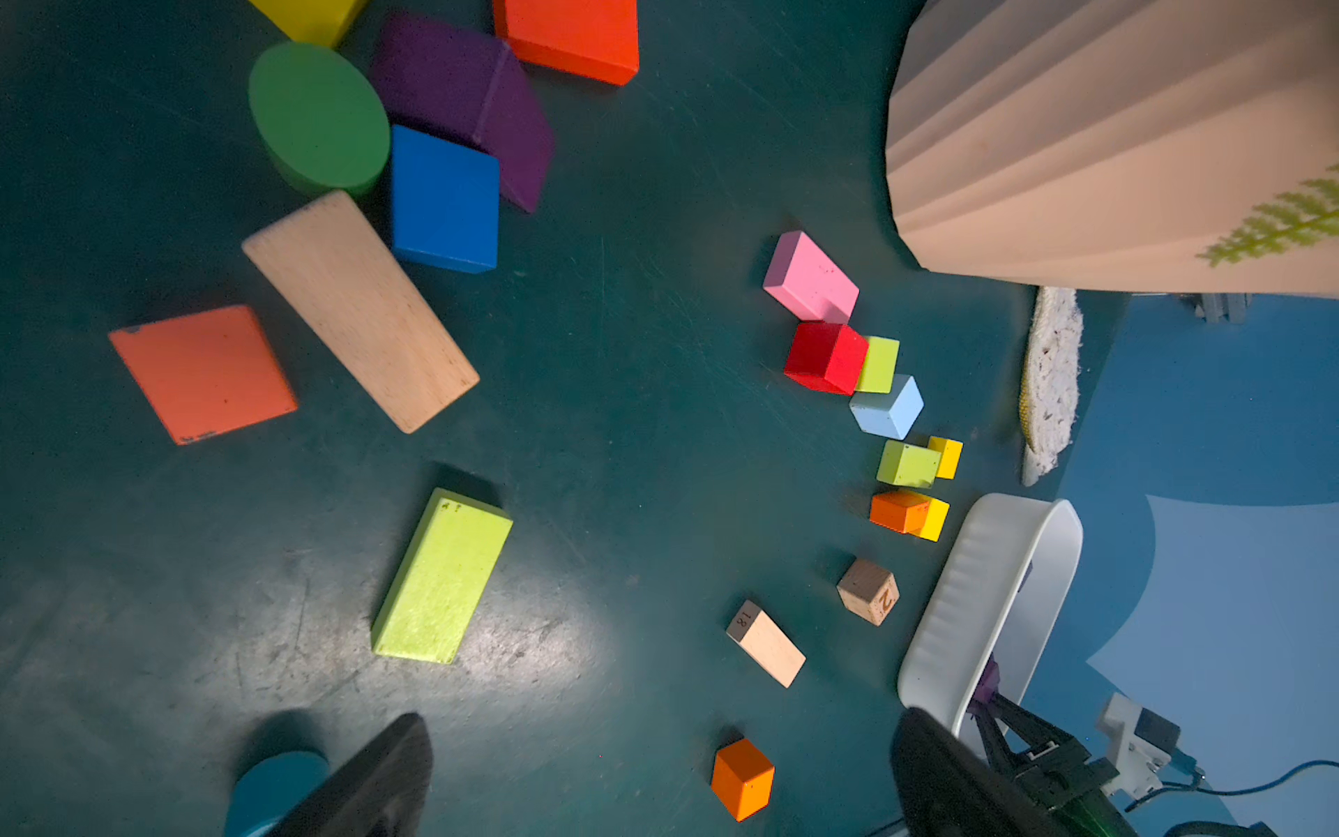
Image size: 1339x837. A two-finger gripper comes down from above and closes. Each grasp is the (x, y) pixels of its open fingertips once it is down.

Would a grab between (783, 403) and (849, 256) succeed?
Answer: Yes

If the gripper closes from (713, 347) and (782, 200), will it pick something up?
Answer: No

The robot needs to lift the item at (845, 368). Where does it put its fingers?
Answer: [[792, 398], [845, 264]]

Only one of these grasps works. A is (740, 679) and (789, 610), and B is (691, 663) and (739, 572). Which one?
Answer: A

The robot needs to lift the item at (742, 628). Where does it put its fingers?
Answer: [[743, 673], [782, 612]]

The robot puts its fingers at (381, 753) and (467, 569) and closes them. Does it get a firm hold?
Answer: No

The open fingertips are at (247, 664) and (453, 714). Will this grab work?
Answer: No

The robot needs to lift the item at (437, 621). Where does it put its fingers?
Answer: [[368, 554], [501, 583]]

